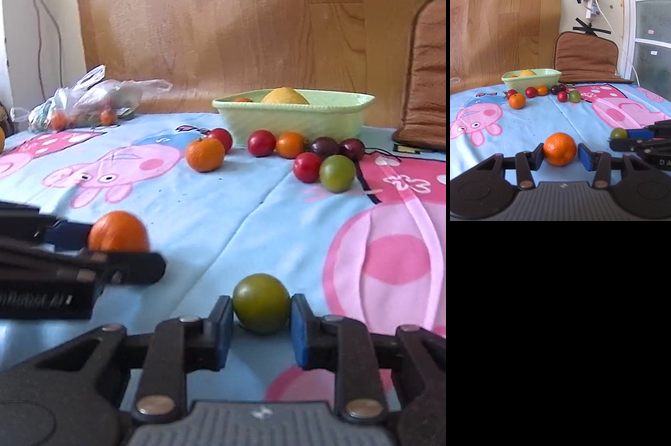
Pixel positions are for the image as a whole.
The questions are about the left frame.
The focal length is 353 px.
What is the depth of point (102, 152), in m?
0.42
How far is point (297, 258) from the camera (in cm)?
20.0
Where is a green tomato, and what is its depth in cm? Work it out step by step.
Location: (260, 303)
Edges: (261, 273), (261, 334)
Span in pixels = 334 - 273 = 61 px
Real span ≈ 2.5 cm
Depth = focal length * real span / span in pixels = 353 * 2.5 / 61 = 14.5 cm
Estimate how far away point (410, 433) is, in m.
0.05
